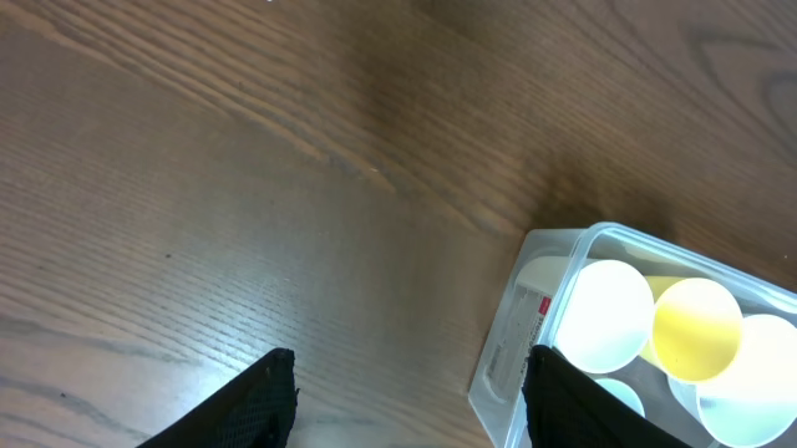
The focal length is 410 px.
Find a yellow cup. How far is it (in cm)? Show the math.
Position in the image: (693, 346)
Endpoints: (688, 382), (696, 279)
Size in the image = √((696 − 688)² + (382 − 279)²) = 103 px
Real size ≈ 7.5 cm
Distance = focal length × real size / size in the image = 410 × 7.5 / 103 = 29.9 cm
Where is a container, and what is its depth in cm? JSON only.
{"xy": [532, 309], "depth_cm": 28.8}
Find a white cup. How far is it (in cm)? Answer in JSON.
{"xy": [607, 317], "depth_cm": 27.6}
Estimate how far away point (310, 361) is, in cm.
32.3
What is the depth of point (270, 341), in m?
0.316
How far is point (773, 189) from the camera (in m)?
0.405
